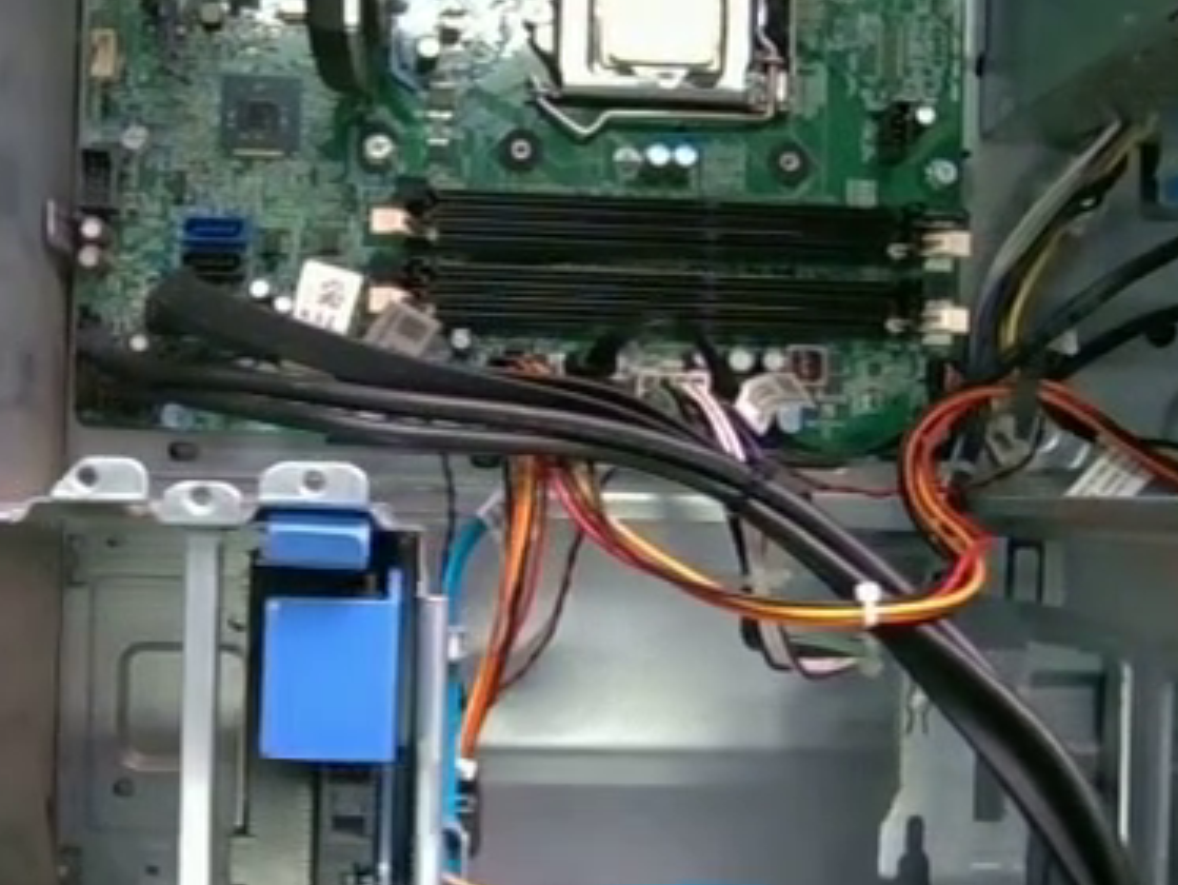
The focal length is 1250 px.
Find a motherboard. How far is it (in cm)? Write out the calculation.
Location: (513, 39)
Edges: (87, 65), (962, 87)
Size in pixels = √((962 - 87)² + (87 - 65)²) = 875 px
True size ≈ 24.2 cm
Distance from the camera = focal length · true size / size in pixels = 1250 · 24.2 / 875 = 34.6 cm
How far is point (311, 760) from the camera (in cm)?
20.5
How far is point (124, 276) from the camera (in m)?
0.338
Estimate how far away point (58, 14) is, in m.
0.322
